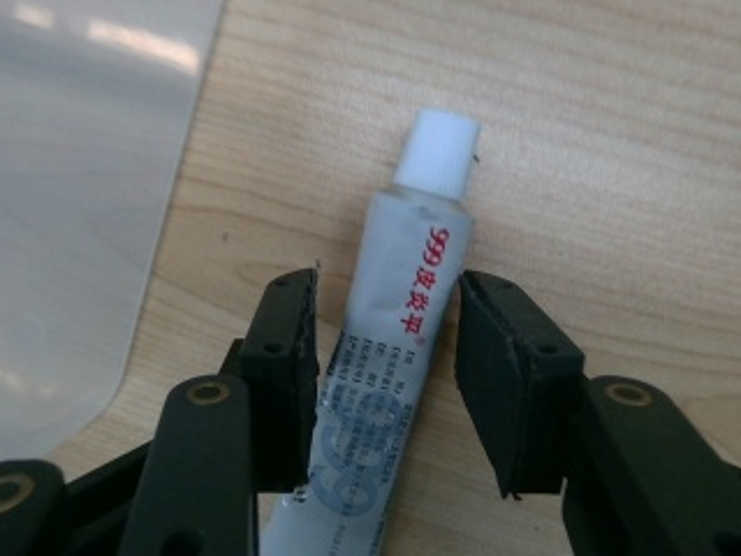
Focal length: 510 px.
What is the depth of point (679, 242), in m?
0.113
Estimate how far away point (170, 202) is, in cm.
12.3
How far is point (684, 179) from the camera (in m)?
0.112
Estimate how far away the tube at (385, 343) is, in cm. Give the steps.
Physical size: about 2.0 cm
Opposite edges: (343, 329), (431, 358)
Size in the image = sqrt((431 - 343)^2 + (358 - 329)^2) = 93 px
Distance from the camera = focal length * physical size / size in the image = 510 * 2.0 / 93 = 11.0 cm
